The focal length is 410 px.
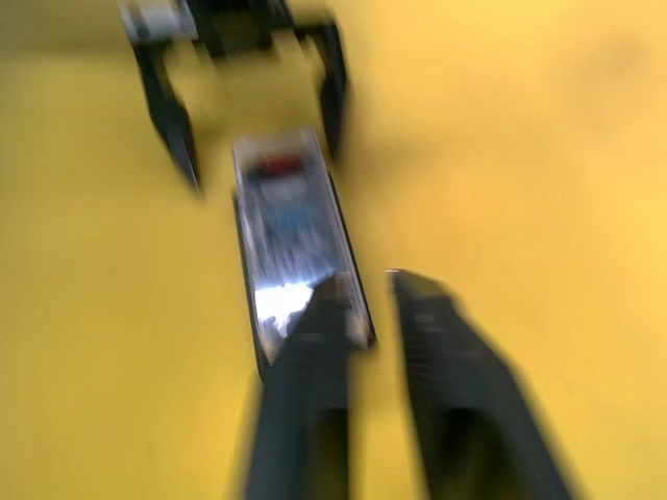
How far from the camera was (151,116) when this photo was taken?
0.200 meters

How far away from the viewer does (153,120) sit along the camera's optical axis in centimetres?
20.2

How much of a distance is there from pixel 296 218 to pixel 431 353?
120 millimetres

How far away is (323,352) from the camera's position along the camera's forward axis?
6.8cm

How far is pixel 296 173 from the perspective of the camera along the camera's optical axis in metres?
0.189

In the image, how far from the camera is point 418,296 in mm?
84

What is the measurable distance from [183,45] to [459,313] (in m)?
0.196

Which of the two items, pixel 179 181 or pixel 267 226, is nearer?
pixel 267 226

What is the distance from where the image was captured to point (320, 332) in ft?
0.239

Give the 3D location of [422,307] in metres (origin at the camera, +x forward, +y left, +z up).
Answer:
(0.079, -0.017, -0.012)

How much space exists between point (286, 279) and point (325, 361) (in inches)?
4.02

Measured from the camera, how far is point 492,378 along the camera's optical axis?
0.213 feet

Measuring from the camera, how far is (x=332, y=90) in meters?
0.209

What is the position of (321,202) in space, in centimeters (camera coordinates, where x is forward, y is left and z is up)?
(18.4, 0.5, 2.0)

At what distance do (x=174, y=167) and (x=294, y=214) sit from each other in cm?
8.3

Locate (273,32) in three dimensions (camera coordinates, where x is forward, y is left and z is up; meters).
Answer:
(0.207, 0.030, 0.109)

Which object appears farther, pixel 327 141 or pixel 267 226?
pixel 327 141

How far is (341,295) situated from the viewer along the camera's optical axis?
8.6cm

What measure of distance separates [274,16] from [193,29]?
4.0 cm
